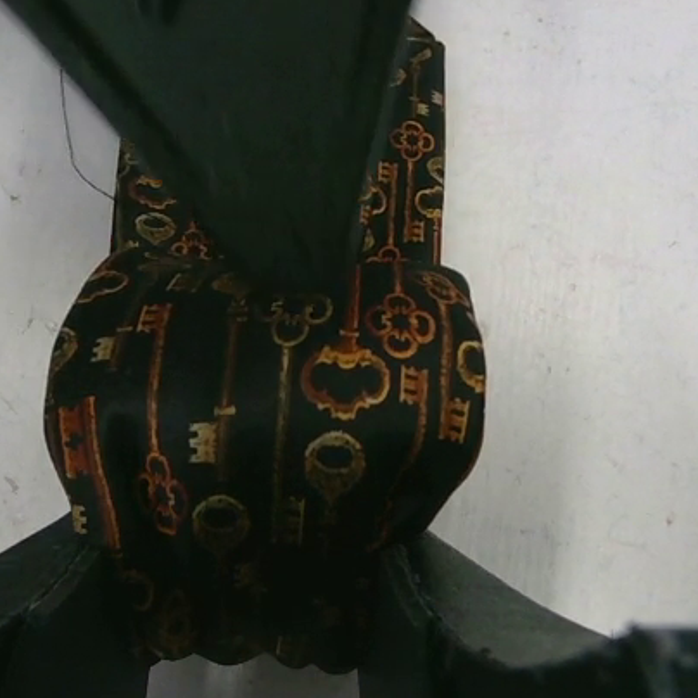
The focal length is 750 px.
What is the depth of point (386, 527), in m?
0.101
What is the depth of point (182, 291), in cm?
10.1
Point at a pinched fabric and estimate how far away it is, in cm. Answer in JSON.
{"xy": [268, 417], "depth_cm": 9.3}
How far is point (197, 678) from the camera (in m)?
0.146
